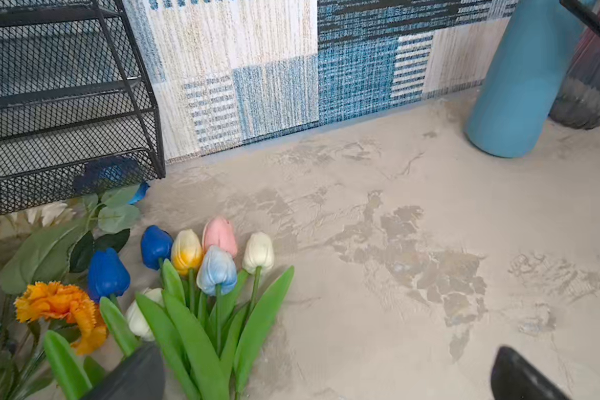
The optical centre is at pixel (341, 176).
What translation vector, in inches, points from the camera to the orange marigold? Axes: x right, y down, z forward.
-9.2, 4.1, 11.6
